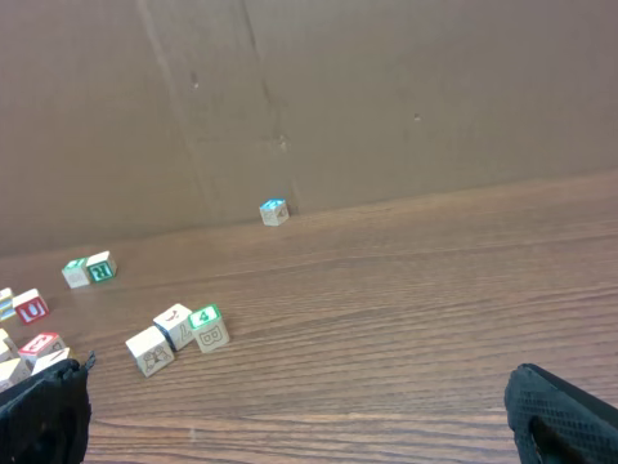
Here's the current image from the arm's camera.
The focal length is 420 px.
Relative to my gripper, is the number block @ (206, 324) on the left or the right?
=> left
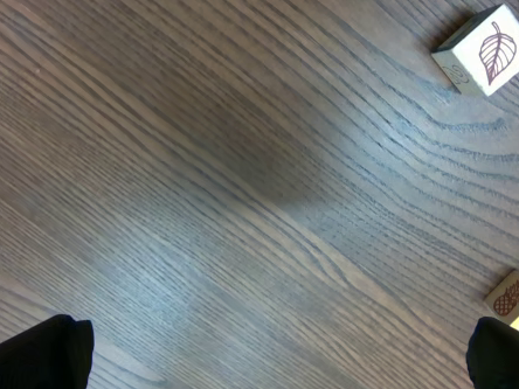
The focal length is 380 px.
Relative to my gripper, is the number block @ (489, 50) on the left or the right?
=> right
